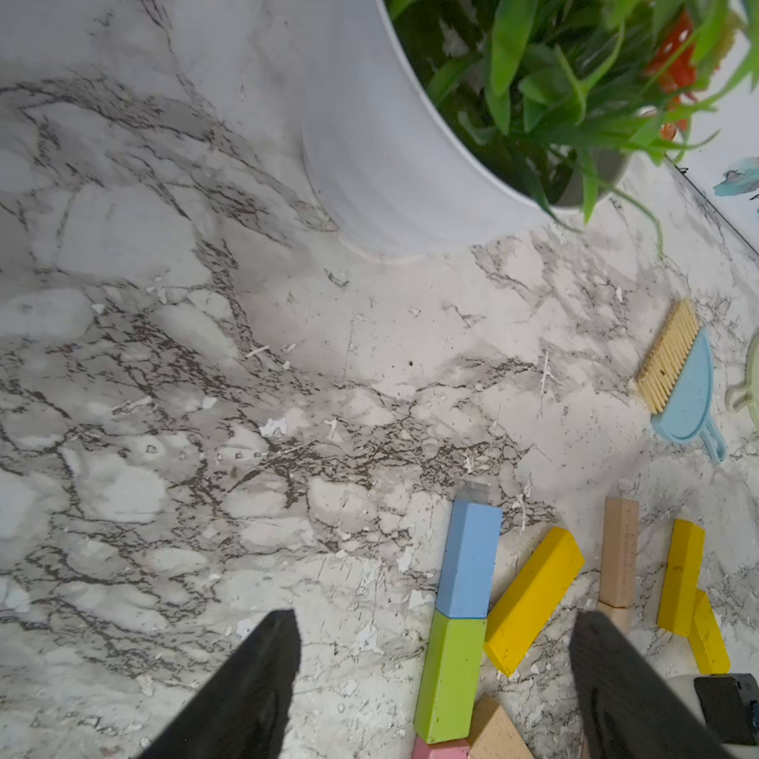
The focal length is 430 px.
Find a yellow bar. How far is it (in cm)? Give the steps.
Pixel: (525, 607)
Edges: (490, 659), (572, 536)
Span in the image = √((572 - 490)² + (659 - 536)²) = 148 px
Actual span ≈ 9.2 cm
Depth = focal length · actual span / span in the image = 430 · 9.2 / 148 = 26.7 cm
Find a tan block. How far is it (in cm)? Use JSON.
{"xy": [622, 512], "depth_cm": 33.5}
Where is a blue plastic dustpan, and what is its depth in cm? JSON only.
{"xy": [685, 420], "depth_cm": 40.9}
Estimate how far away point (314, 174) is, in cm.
20.4
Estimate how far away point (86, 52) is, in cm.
17.1
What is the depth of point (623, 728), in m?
0.071
